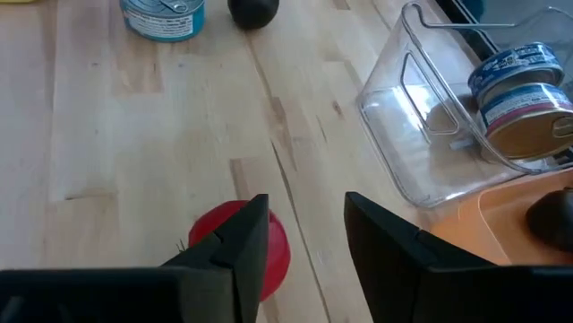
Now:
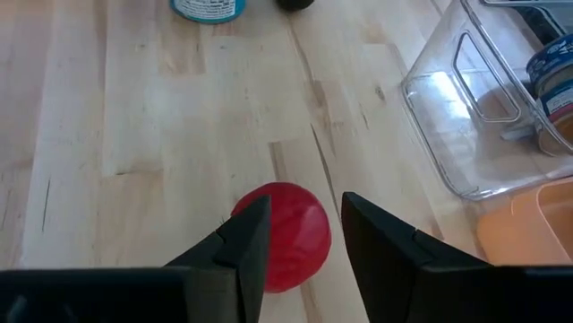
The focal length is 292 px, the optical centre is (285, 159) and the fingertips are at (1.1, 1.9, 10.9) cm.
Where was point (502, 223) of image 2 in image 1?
[452, 228]
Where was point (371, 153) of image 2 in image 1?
[330, 167]
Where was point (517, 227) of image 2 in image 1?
[464, 231]
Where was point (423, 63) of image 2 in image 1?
[376, 79]
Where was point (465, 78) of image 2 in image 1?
[411, 94]
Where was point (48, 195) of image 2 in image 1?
out of view
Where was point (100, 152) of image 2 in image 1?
[47, 178]
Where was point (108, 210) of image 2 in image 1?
[56, 238]
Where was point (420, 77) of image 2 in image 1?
[373, 92]
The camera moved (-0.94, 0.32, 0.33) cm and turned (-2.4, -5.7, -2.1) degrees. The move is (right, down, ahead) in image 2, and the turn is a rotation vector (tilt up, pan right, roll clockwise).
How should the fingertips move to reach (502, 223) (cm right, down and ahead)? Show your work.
Same point in image 1: (452, 228)
Lens distortion: small, but the shift is too small to rely on once the turn is undone
Depth by eye ≈ 22.3 cm
Right of the camera ≈ 16.9 cm
Down from the camera ≈ 5.0 cm
From the fingertips = (right, down, depth) − fingertips = (16.9, 5.0, 22.3) − (1.1, 1.9, 10.9) = (15.8, 3.1, 11.4) cm
Is that point where the fingertips would close? no
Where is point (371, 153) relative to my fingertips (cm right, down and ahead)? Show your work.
Same point in image 1: (330, 167)
Lens distortion: small
Corrected for the turn = (330, 167) rotated by (2.4, 5.7, 2.1) degrees = (360, 157)
Shift in x = 360 − 371 = -11 px
Pixels from centre = 360 − 285 = 75 px
Depth = (focal length × move right − pixels from centre × move ahead) ÷ shift = (292 × (-0.94) − 75 × 0.33) ÷ (-11) = (-274.48 − 24.75) ÷ (-11) = -299.23 ÷ (-11) = 27.2 cm
Right of the camera = (x − centre x) × depth ÷ focal length = (371 − 285) × 27.2 ÷ 292 = 8.0 cm
Down from the camera = (y − centre y) × depth ÷ focal length = (153 − 159) × 27.2 ÷ 292 = -0.6 cm
From the fingertips = (right, down, depth) − fingertips = (8.0, -0.6, 27.2) − (1.1, 1.9, 10.9) = (6.9, -2.5, 16.3) cm
Is that point where the fingertips would close? no
